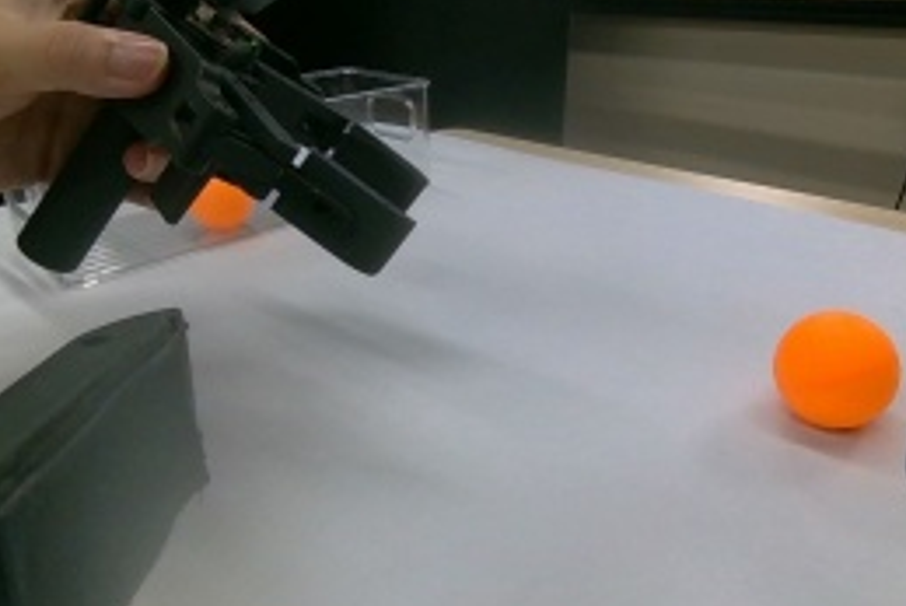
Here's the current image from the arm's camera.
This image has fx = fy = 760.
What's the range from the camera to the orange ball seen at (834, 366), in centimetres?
about 24.4 cm
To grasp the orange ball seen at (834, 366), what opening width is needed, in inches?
about 1.4 in
